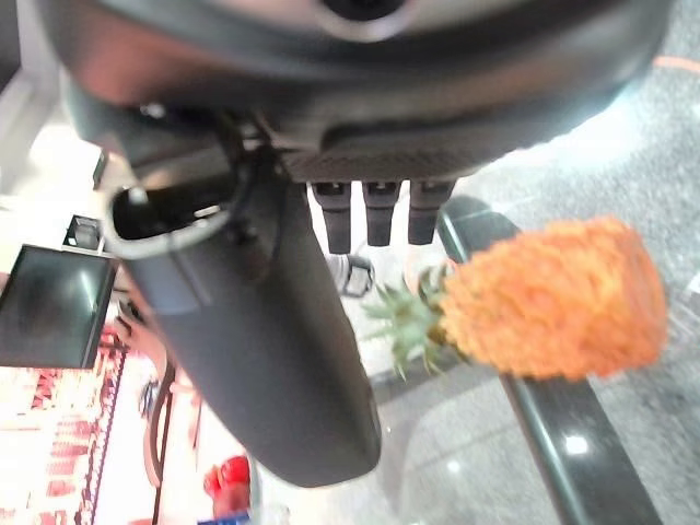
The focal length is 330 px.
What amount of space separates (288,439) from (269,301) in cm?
3.7

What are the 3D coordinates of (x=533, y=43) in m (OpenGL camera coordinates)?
(0.021, 0.027, -0.038)

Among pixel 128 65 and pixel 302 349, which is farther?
pixel 302 349

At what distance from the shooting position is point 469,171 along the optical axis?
7.0 centimetres

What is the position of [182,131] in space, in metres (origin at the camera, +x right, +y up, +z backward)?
(-0.023, 0.020, -0.046)

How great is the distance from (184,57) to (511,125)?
0.144ft

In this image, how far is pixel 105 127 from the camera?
4.6 centimetres

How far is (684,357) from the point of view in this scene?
162 mm

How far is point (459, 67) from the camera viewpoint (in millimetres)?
40

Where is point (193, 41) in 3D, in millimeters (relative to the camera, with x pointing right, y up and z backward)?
(-17, 26, -37)

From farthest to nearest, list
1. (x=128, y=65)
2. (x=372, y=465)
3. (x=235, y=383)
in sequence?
(x=372, y=465) > (x=235, y=383) > (x=128, y=65)

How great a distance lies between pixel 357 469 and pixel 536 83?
98 mm

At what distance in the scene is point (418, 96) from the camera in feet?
0.141

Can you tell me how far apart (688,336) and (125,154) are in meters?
0.237

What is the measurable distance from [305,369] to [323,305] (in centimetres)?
1.3

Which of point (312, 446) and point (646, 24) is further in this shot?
point (312, 446)

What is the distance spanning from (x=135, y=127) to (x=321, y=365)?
5.1 cm

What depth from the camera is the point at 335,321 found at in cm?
7.2

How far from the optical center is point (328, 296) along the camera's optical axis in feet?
0.230

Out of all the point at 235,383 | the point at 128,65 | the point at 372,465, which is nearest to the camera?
the point at 128,65

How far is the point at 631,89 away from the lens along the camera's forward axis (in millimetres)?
202

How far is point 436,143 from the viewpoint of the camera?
5.3 cm

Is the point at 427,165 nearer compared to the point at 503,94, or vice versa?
the point at 503,94
